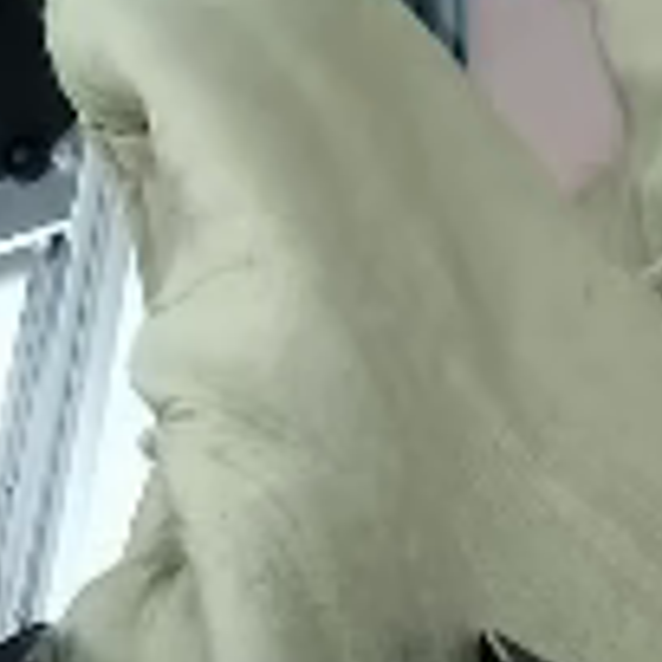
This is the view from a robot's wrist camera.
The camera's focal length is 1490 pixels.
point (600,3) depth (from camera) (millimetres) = 562
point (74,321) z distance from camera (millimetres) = 584
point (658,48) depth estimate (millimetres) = 530
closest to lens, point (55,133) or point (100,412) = point (100,412)
